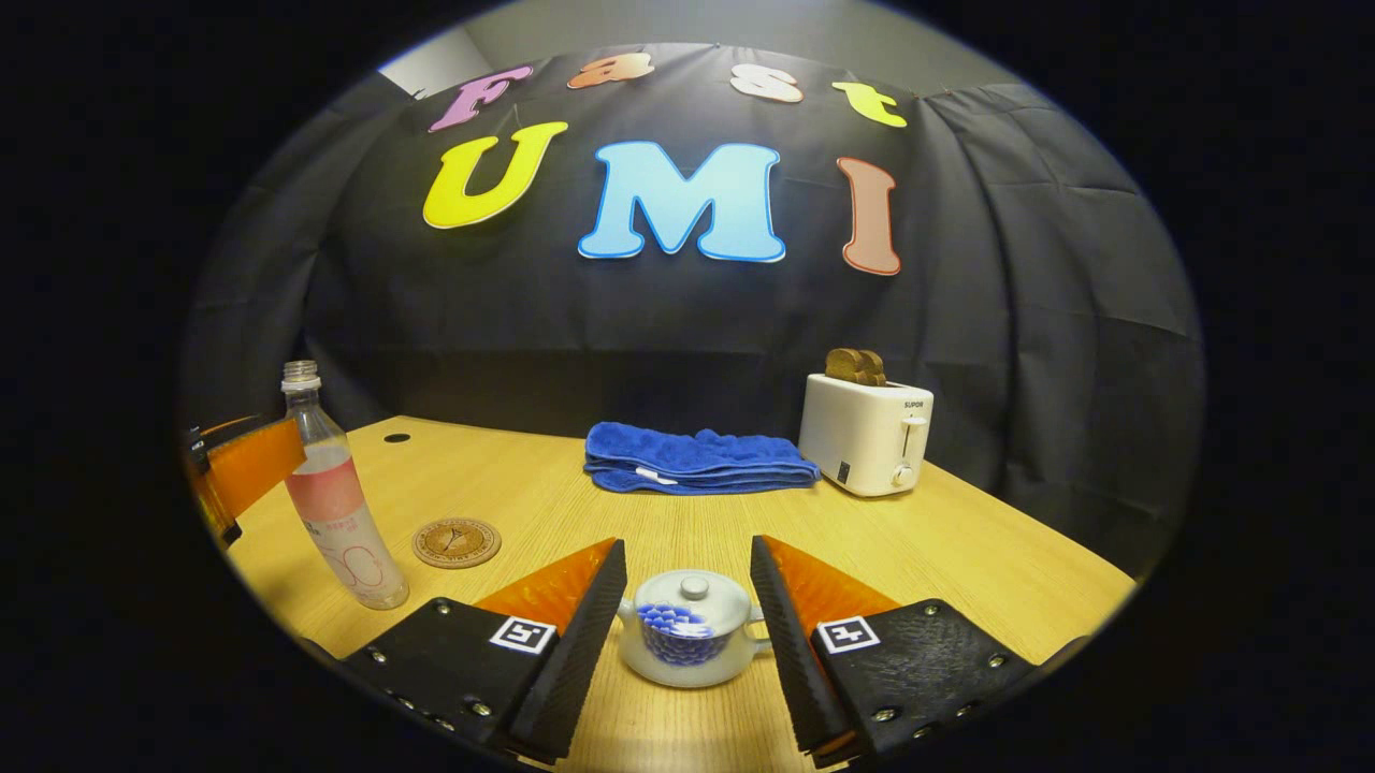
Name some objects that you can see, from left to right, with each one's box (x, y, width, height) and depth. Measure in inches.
round wooden coaster: [412, 519, 89, 50]; 9.1 in
colorful letter sign: [578, 142, 207, 120]; 21.5 in
blue towel: [584, 422, 237, 73]; 18.2 in
white ceramic pot: [618, 569, 153, 118]; 4.4 in
white toaster: [798, 374, 135, 123]; 15.5 in
colorful letter sign: [837, 157, 64, 118]; 23.1 in

